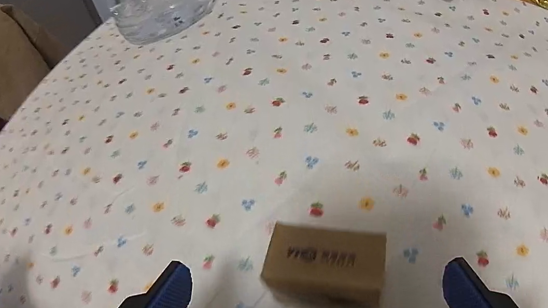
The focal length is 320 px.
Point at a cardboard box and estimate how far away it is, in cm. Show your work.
Pixel: (327, 270)
Edge pixels: (264, 259), (385, 272)
Size in the image = sqrt((385 - 264)^2 + (272 - 259)^2) = 122 px
True size: about 4.6 cm
Depth = focal length * true size / size in the image = 320 * 4.6 / 122 = 12.1 cm
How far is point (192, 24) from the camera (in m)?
0.296
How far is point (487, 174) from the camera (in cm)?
16.5
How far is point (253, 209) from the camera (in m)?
0.166
